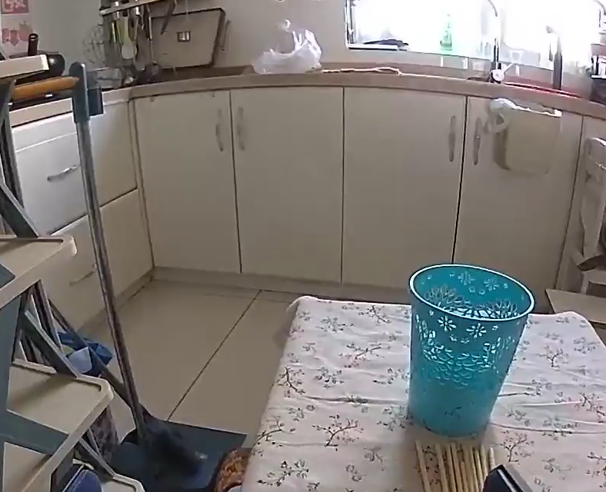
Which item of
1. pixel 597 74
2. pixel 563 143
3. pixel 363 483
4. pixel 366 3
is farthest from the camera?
pixel 366 3

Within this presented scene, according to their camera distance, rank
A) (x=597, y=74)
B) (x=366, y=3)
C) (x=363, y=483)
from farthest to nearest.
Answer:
(x=366, y=3), (x=597, y=74), (x=363, y=483)

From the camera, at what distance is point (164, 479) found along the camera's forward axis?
0.840m

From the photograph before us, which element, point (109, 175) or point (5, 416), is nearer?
point (5, 416)

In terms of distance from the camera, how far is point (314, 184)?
1546 mm

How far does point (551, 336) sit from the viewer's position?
0.666 m

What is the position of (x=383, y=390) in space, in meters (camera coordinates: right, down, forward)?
(0.101, 0.176, 0.560)

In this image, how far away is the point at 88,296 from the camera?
142.5cm

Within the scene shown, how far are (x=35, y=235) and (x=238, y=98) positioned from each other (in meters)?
1.194

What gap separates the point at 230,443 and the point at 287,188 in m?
0.862

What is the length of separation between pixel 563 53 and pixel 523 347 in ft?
5.224

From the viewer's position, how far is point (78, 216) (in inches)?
53.58

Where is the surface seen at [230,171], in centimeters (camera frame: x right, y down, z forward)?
(-24.4, -25.8, 159.7)

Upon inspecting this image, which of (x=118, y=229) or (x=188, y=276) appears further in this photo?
(x=188, y=276)

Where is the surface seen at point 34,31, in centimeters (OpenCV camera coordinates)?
(-110.8, -97.3, 164.1)

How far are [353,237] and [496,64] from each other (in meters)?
0.896

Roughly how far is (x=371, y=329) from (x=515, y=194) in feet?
3.060

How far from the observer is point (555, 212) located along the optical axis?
4.441 feet

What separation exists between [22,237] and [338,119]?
3.856 feet

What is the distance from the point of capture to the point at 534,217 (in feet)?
4.536

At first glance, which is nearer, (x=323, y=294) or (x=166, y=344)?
(x=166, y=344)

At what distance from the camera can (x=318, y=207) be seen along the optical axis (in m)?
1.571

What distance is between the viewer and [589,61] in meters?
1.623
